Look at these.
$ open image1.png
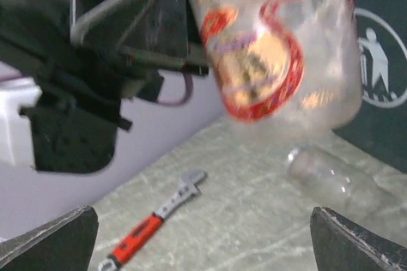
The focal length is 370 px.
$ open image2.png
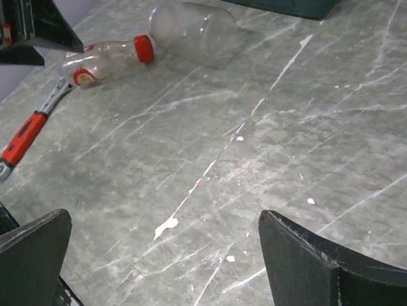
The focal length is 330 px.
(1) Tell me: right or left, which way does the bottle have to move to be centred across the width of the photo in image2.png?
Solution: right
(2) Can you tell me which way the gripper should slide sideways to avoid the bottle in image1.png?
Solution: left
